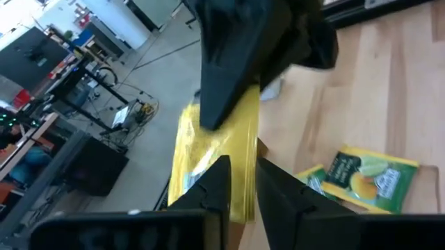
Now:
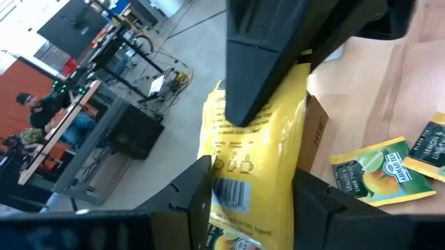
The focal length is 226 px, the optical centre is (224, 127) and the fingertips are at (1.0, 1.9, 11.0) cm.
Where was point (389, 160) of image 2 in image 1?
[311, 184]
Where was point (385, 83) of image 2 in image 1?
[310, 119]
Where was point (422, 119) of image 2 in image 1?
[334, 149]
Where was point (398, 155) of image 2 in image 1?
[318, 180]
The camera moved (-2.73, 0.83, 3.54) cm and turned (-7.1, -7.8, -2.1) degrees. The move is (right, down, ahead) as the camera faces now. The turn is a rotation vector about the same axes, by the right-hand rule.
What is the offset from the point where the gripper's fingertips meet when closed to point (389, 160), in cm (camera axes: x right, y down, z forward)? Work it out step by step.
Match in image 1: (311, 184)
Lens distortion: small
With the camera's turn undone = (311, 184) rotated by (7.1, 7.8, 2.1) degrees = (344, 161)
Shift in x = 344 - 389 = -45 px
Pixels from centre = 344 - 224 = 120 px
Depth = (focal length * move right - pixels from centre * move ahead) / shift = (226 * (-2.73) - 120 * 3.54) / (-45) = (-616.98 - 424.8) / (-45) = -1041.78 / (-45) = 23.2 cm
Right of the camera ≈ 17.2 cm
Down from the camera ≈ 3.4 cm
Offset = (right, down, depth) - fingertips = (17.2, 3.4, 23.2) - (1.0, 1.9, 11.0) = (16.2, 1.5, 12.2) cm
Between the fingers? no
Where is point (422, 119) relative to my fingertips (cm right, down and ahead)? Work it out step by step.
Match in image 1: (334, 149)
Lens distortion: small
With the camera's turn undone = (334, 149) rotated by (7.1, 7.8, 2.1) degrees = (374, 126)
Shift in x = 374 - 422 = -48 px
Pixels from centre = 374 - 224 = 150 px
Depth = (focal length * move right - pixels from centre * move ahead) / shift = (226 * (-2.73) - 150 * 3.54) / (-48) = (-616.98 - 531) / (-48) = -1147.98 / (-48) = 23.9 cm
Right of the camera ≈ 21.2 cm
Down from the camera ≈ -0.9 cm
Offset = (right, down, depth) - fingertips = (21.2, -0.9, 23.9) - (1.0, 1.9, 11.0) = (20.2, -2.8, 12.9) cm
Between the fingers? no
